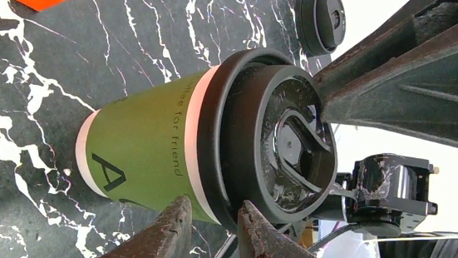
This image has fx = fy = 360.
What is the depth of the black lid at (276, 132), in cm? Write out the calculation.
True size ≈ 6.7 cm
Edges: (273, 66), (282, 222)
Size in pixels = √((282 - 273)² + (222 - 66)²) = 156 px
Depth = focal length · true size / size in pixels = 360 · 6.7 / 156 = 15.5 cm
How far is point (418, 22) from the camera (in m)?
0.166
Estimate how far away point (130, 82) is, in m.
0.249
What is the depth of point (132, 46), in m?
0.251
